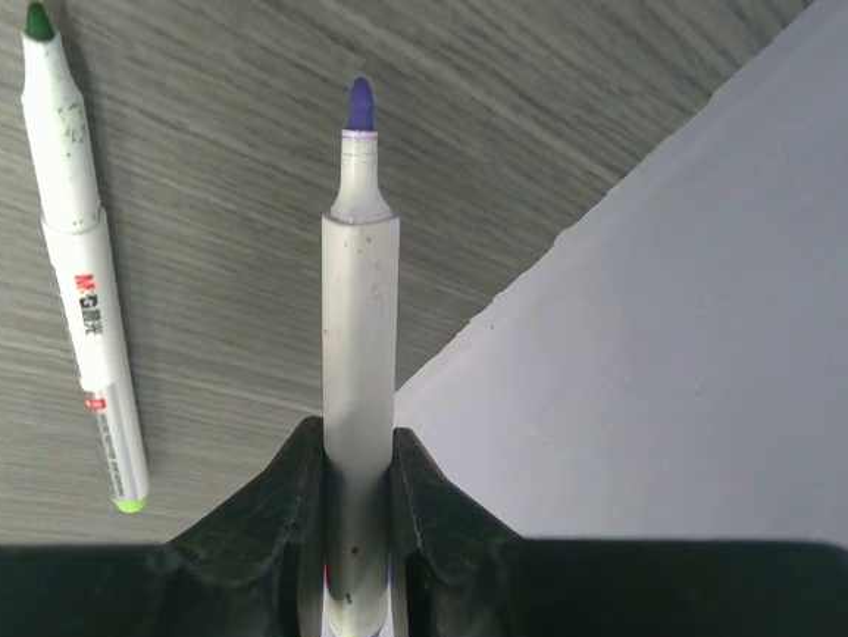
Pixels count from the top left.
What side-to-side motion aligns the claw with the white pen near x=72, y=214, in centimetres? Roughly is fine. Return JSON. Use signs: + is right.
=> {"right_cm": -4}
